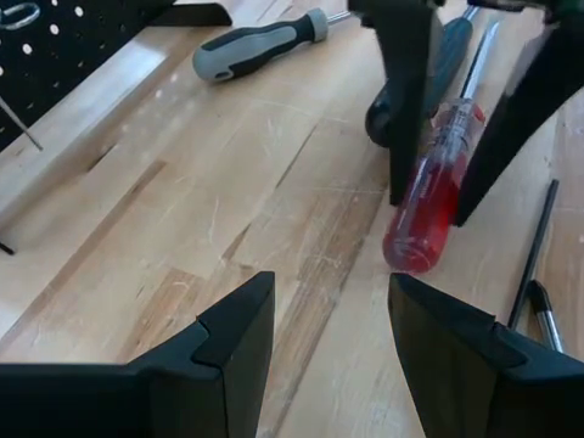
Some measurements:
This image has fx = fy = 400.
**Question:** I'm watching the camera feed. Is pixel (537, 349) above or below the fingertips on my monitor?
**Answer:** below

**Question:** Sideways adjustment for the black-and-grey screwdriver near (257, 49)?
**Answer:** left: 3.8 cm

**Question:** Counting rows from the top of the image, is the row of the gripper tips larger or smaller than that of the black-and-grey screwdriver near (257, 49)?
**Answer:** larger

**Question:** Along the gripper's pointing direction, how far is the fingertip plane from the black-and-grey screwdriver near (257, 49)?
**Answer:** 21.2 cm

